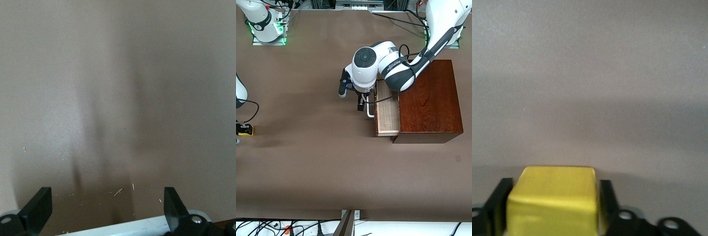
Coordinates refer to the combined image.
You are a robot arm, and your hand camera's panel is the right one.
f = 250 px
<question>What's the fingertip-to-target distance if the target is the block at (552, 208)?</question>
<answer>about 1.2 in</answer>
